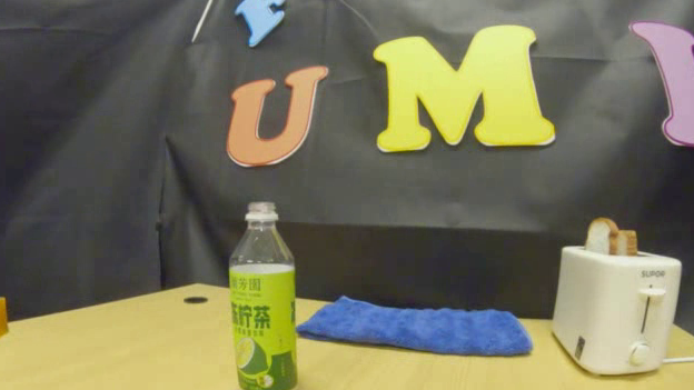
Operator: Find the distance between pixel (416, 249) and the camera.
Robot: 25.9 inches
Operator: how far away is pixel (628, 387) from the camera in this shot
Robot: 9.8 inches
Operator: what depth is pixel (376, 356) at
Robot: 16.4 inches
